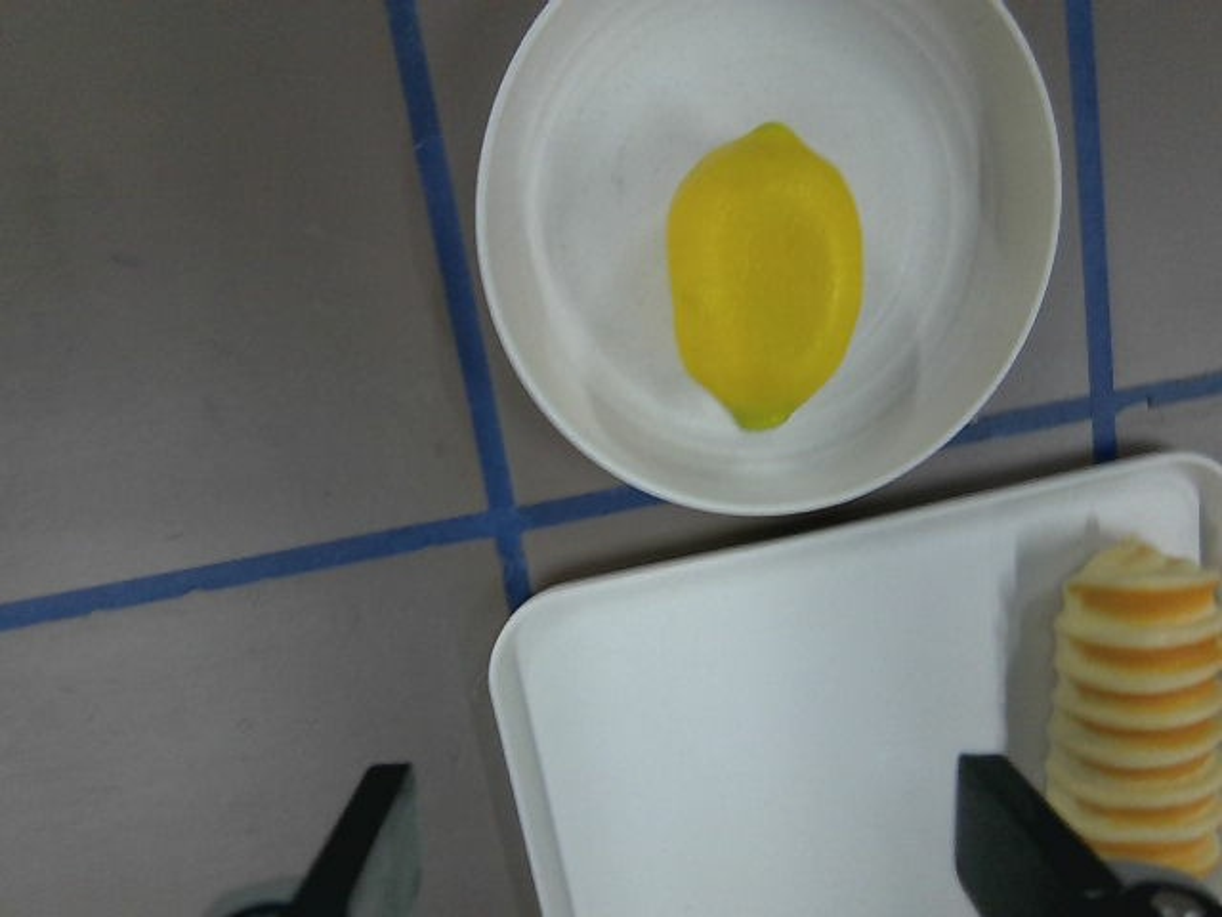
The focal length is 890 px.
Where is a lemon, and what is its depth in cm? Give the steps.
Pixel: (766, 256)
Edges: (753, 130), (782, 423)
Apparent size = √((782 − 753)² + (423 − 130)²) = 294 px
Physical size ≈ 8.9 cm
Distance = focal length × physical size / apparent size = 890 × 8.9 / 294 = 26.9 cm
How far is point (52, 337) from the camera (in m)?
0.30
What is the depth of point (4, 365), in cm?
30.0
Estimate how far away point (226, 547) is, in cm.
32.3
